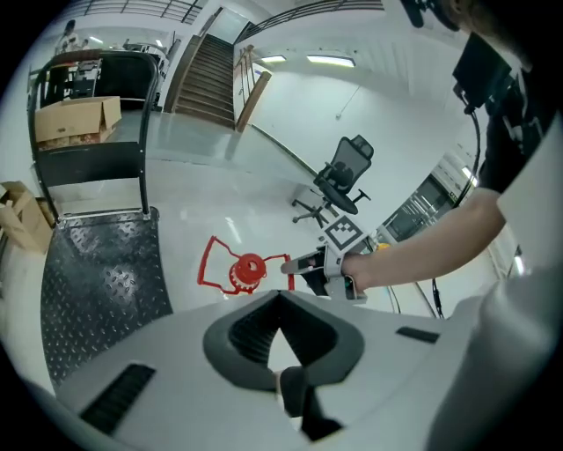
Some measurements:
1. what is distance of the surface at x=239, y=113 to the camera
[metres] Return JSON.
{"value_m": 2.25}
2. Tell me the distance from the camera to the surface at x=249, y=206. [metres] Return JSON.
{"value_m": 1.27}
3. From where this photo was taken, how far away is the surface at x=230, y=123? [metres] Return JSON.
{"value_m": 2.18}
4. What's the depth of the surface at x=231, y=136 in this frame? [metres] Return JSON.
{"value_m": 1.77}
5. Estimate the camera's range to the surface at x=264, y=196. [metres] Return JSON.
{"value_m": 1.46}
6. Give me the range from the camera to the surface at x=230, y=192. [metres] Return JSON.
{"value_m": 1.18}
7. Work out how far the surface at x=235, y=148 is from the camera's viewpoint. [metres] Return JSON.
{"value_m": 1.45}
8. Next, the distance between the surface at x=235, y=148 and the surface at x=239, y=113. [metres] Return JSON.
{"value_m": 1.67}
